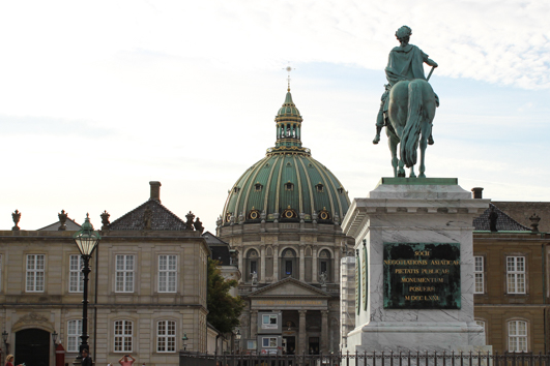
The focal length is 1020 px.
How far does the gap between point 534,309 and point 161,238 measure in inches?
880

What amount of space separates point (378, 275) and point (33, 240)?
39.8 m

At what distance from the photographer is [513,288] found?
60.0 metres

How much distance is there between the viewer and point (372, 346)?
68.9ft

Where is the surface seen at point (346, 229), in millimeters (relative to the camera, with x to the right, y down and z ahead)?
(1791, 1155, 25598)

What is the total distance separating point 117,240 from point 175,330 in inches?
240

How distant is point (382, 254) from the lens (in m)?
21.5

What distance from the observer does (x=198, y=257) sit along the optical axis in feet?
195

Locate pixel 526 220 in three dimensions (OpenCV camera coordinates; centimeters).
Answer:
(1786, 267, 7201)

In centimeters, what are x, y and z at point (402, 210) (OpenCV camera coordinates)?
(270, 58, 2164)

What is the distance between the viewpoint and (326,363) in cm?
2336

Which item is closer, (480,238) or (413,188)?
(413,188)

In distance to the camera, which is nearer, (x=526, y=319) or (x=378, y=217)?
(x=378, y=217)

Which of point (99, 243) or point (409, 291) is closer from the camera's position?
point (409, 291)

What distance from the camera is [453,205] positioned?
21650 millimetres

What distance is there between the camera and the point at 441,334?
20991mm

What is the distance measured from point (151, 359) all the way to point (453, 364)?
40572 millimetres

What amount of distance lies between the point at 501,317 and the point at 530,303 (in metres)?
2.04

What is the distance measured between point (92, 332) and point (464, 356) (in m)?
41.0

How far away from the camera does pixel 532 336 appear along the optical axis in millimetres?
59870

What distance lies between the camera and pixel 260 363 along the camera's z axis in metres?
21.1
